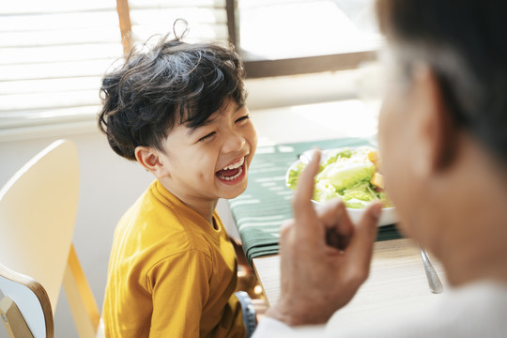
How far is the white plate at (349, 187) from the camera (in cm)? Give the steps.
Edges: (285, 184), (383, 184)
Actual span ≈ 20.3 cm
Span in the image = 383 - 285 = 98 px
Focal length ≈ 490 px
Depth = focal length × actual span / span in the image = 490 × 20.3 / 98 = 101.5 cm
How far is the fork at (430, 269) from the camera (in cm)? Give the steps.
Edges: (420, 248), (439, 293)
Actual span ≈ 8.5 cm
Span in the image = √((439 - 420)² + (293 - 248)²) = 49 px
Depth = focal length × actual span / span in the image = 490 × 8.5 / 49 = 85.0 cm
